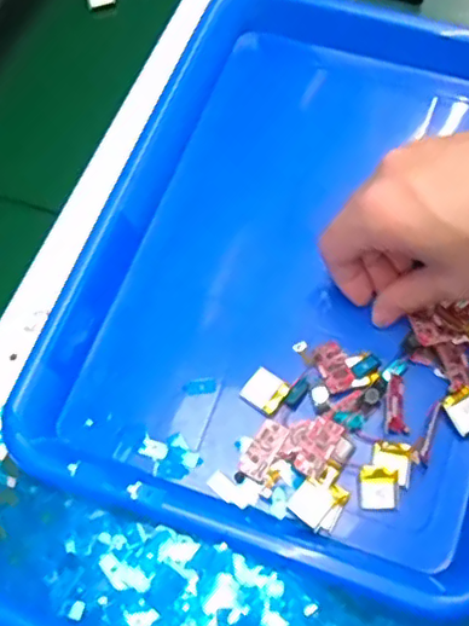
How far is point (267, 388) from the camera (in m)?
0.362
